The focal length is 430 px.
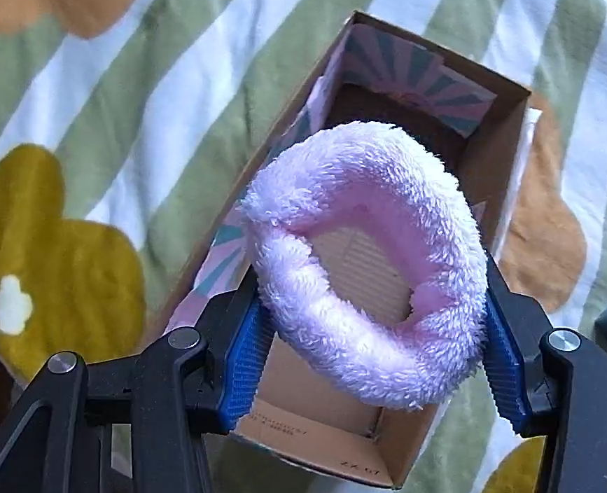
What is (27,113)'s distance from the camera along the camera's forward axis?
0.359m

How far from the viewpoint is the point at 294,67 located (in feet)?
1.302

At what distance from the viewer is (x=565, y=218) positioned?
15.01 inches

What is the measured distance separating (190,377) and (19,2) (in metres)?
0.483

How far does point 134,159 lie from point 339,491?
340 mm

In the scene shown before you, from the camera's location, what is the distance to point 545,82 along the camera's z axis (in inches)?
16.02

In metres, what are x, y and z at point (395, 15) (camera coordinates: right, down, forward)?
(0.095, -0.248, 0.410)

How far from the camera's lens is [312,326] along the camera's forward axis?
3.80 inches

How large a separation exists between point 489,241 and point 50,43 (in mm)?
457

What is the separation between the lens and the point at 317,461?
234mm

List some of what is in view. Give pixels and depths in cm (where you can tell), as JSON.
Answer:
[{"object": "striped flower blanket", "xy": [208, 15], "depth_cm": 39.4}, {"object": "open cardboard box", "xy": [396, 442], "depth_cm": 26.6}, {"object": "fluffy pink ring-shaped scrunchie", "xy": [369, 260]}]

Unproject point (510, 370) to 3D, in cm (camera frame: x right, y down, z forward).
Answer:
(3.8, 2.6, 7.4)

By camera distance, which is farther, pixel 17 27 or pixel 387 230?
pixel 17 27

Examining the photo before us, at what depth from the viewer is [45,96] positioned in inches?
14.45

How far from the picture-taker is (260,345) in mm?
101

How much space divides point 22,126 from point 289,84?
0.923ft

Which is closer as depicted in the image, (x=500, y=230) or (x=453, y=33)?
(x=500, y=230)

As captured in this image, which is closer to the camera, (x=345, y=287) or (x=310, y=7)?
(x=345, y=287)
